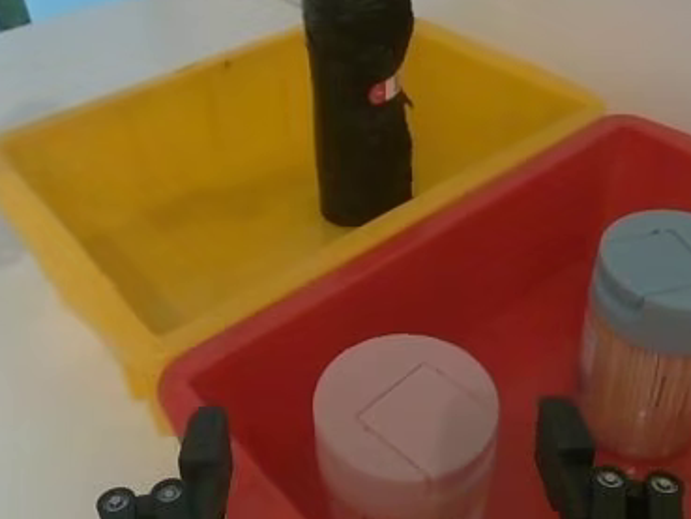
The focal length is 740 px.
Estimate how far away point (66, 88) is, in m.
0.536
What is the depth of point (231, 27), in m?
0.603
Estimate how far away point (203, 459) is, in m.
0.152
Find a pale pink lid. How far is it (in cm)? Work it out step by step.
Pixel: (405, 401)
Endpoints: (315, 427), (495, 427)
Size in the image = 495 - 315 = 180 px
Real size ≈ 4.7 cm
Distance = focal length * real size / size in the image = 740 * 4.7 / 180 = 19.3 cm
